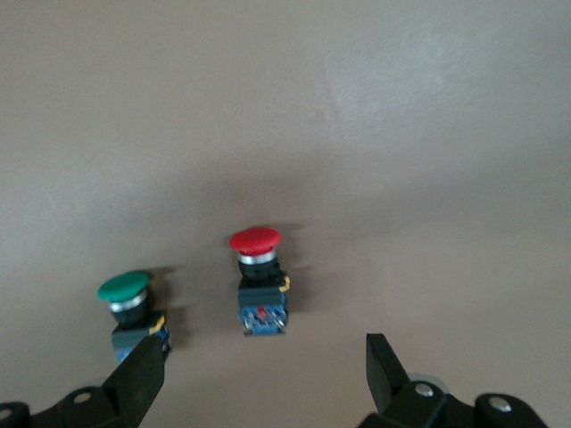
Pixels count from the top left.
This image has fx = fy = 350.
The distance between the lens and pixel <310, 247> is 11 in.
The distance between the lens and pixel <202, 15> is 10 in.
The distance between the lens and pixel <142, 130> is 10 in.
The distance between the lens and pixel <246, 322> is 10 in.
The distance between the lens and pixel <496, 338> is 11 in.
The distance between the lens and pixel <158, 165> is 11 in.
